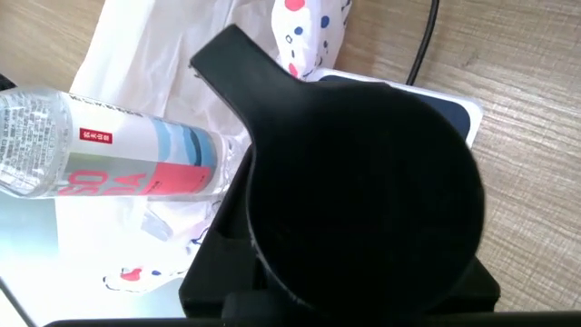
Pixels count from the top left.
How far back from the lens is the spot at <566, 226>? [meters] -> 0.175 metres, roughly.
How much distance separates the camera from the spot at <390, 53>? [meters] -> 0.226 metres.
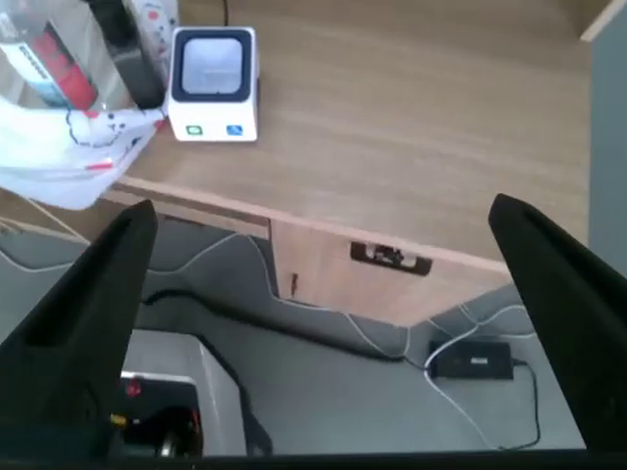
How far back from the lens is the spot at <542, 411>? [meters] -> 1.141 metres, roughly.
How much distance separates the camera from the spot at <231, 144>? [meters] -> 0.505 metres.
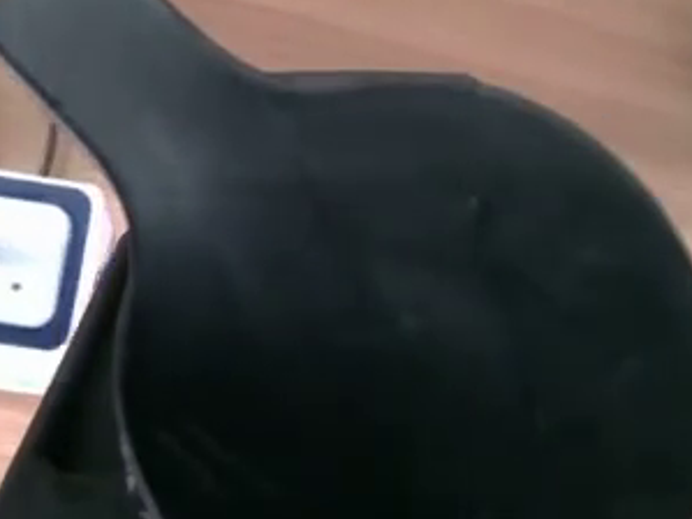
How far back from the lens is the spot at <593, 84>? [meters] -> 0.599 metres, roughly.
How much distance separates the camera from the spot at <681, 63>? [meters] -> 0.626 metres.
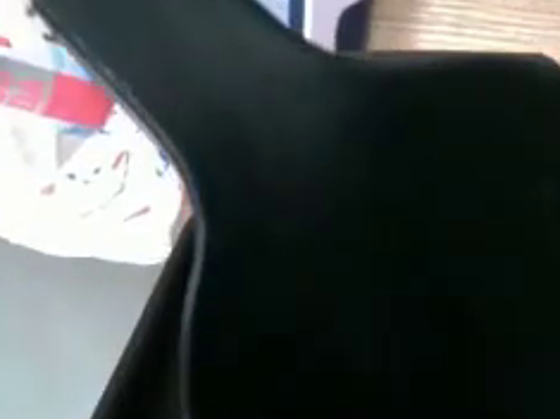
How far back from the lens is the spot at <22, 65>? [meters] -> 0.462 metres, roughly.
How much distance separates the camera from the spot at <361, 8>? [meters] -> 0.462 metres.
